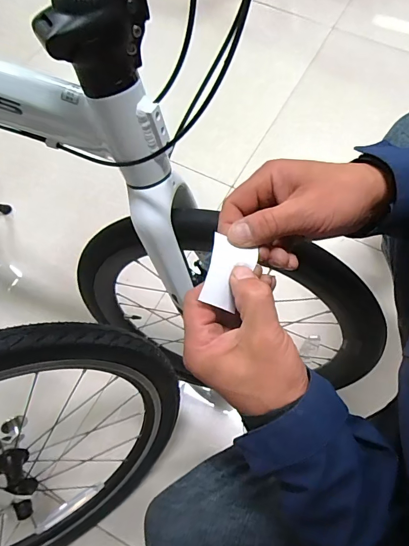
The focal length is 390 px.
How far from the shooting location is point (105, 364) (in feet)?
1.622

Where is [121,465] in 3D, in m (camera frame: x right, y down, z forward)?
(-0.137, 0.320, 0.660)

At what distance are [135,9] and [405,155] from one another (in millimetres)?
242

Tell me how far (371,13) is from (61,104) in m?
1.387

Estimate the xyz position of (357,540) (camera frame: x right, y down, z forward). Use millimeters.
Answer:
(105, 183, 261)

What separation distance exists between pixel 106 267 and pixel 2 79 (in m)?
0.263

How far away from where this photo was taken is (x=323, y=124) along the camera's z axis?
3.678ft

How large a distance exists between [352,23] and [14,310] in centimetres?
136.9

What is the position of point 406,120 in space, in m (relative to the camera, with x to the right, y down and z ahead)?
(0.265, -0.200, 0.495)

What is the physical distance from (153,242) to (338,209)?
20.8 centimetres

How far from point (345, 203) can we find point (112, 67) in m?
0.212

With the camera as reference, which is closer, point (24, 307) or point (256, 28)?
point (24, 307)

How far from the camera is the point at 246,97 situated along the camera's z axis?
3.832 ft

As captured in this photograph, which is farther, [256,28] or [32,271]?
[256,28]

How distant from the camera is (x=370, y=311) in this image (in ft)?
1.544

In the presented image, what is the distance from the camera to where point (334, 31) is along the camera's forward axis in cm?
128.1

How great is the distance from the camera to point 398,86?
47.10 inches

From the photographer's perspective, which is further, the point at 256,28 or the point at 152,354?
the point at 256,28

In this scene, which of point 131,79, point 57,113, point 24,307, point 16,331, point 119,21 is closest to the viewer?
point 119,21

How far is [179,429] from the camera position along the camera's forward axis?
0.744m

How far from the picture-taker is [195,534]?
1.330ft

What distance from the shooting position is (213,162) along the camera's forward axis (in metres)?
1.043

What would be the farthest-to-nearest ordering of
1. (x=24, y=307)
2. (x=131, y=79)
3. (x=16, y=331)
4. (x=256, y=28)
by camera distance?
(x=256, y=28), (x=24, y=307), (x=16, y=331), (x=131, y=79)
